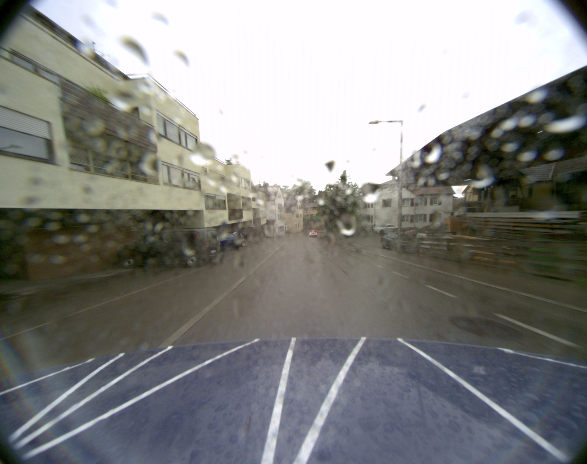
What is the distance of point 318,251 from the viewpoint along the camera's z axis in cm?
1675

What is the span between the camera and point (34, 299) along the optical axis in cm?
590

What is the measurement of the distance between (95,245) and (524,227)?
1984cm

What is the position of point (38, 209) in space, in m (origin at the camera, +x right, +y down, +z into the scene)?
(-7.54, -0.75, 6.07)

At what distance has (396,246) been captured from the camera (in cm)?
1483

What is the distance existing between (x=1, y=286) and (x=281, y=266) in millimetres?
9567

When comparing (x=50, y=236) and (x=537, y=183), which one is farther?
(x=537, y=183)

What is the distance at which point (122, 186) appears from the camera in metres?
8.78

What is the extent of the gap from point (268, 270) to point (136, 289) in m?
4.65

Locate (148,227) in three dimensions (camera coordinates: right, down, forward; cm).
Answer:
(-940, -42, 1330)

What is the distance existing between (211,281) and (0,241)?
7219 millimetres

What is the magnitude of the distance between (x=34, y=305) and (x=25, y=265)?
114 inches

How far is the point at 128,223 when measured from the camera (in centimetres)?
1109

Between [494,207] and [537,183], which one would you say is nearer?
[537,183]

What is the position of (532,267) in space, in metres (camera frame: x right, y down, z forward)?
(6.65, 0.92, 5.77)

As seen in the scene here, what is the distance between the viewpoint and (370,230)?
117 feet

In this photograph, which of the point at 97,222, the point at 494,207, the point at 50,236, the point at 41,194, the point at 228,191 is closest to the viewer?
the point at 41,194

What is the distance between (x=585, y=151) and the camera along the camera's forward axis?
11.7 metres

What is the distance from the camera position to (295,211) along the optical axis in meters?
63.1

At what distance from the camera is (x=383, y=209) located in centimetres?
3305

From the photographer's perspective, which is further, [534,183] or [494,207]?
[494,207]

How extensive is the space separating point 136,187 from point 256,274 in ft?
22.8

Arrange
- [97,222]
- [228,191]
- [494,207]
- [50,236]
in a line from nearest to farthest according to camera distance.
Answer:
1. [50,236]
2. [97,222]
3. [228,191]
4. [494,207]
